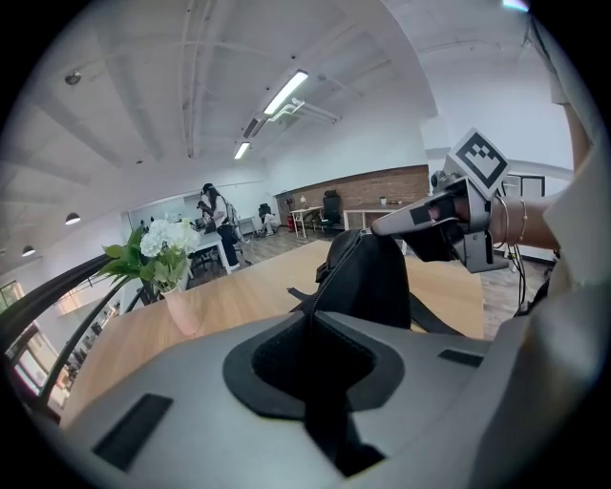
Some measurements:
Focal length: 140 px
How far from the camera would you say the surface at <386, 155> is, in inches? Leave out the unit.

85.9

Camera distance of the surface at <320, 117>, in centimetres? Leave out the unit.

245.3

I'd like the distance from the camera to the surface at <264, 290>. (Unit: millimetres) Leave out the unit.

447

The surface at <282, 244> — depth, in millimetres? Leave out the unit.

3508

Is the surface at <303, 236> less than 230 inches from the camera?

yes

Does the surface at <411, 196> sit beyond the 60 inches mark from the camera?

yes

